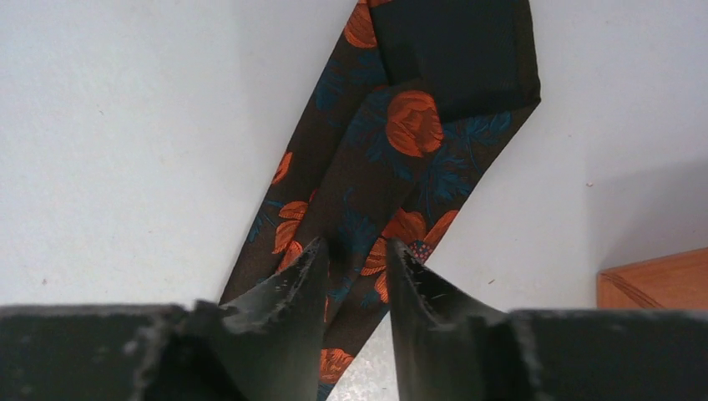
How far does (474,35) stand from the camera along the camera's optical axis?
0.131 meters

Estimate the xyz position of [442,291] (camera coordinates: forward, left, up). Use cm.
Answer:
(8.8, -2.1, -2.2)

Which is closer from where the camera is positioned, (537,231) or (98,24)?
(98,24)

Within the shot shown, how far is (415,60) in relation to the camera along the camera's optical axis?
0.436 ft

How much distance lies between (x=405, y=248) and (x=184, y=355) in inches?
3.76

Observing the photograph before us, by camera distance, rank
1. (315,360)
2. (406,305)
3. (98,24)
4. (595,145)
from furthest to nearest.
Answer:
(595,145), (98,24), (315,360), (406,305)

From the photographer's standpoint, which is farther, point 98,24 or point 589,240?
point 589,240

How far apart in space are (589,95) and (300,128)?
0.119m

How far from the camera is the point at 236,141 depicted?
0.146 m

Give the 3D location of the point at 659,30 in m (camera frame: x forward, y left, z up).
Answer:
(0.141, -0.120, 0.068)

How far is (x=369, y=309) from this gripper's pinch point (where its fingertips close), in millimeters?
35

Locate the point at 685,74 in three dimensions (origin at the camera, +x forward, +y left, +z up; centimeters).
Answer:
(14.7, -13.5, 5.2)

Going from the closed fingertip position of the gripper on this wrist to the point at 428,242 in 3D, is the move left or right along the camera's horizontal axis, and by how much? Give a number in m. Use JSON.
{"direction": "right", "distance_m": 0.031}

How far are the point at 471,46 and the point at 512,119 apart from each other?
31 millimetres

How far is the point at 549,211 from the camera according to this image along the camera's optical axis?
0.533 ft

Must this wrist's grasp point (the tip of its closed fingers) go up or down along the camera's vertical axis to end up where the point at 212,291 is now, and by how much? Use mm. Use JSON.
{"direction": "down", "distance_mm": 24}

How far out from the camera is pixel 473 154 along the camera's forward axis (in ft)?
0.465

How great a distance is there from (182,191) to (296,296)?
0.299 ft

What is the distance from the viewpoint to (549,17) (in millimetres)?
137

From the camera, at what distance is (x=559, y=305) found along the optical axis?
0.585 feet

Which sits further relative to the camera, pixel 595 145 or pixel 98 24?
pixel 595 145

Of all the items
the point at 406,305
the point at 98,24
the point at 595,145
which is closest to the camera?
the point at 406,305

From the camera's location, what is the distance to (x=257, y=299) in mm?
84

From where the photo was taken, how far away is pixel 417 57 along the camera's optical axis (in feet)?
0.436

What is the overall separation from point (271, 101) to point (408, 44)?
0.057 meters

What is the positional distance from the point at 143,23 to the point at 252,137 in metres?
0.056

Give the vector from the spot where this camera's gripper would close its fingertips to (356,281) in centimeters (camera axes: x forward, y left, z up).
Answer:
(0.8, -0.1, -1.8)
